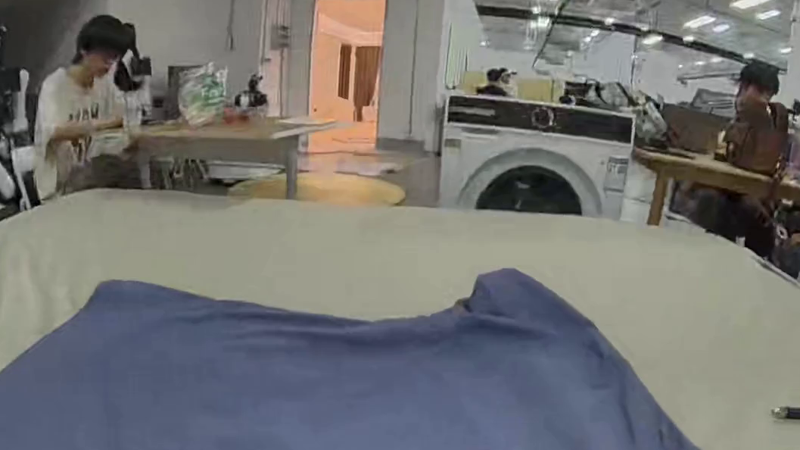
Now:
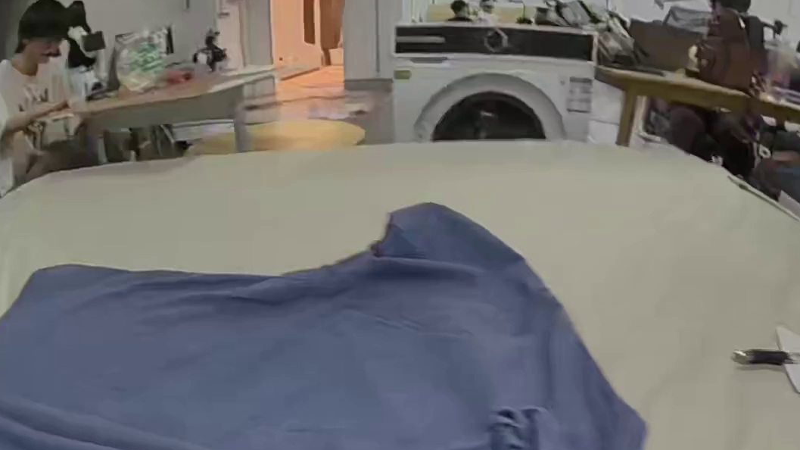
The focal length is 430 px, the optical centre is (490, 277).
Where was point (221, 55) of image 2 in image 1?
[262, 100]
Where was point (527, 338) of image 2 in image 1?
[604, 392]
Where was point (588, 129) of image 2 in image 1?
[622, 206]
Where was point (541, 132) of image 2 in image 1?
[578, 208]
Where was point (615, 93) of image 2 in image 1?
[647, 173]
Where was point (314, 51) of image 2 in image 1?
[347, 106]
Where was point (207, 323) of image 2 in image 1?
[303, 357]
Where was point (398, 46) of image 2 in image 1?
[451, 115]
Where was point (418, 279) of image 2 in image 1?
[505, 336]
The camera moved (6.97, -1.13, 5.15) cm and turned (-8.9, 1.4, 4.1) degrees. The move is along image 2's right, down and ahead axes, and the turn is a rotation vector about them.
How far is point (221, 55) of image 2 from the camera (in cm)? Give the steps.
Same point in image 1: (262, 100)
Lens distortion: too large to triangulate
Depth: about 289.8 cm
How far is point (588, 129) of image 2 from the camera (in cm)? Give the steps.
Same point in image 1: (622, 206)
Lens distortion: too large to triangulate
Depth: about 124.0 cm
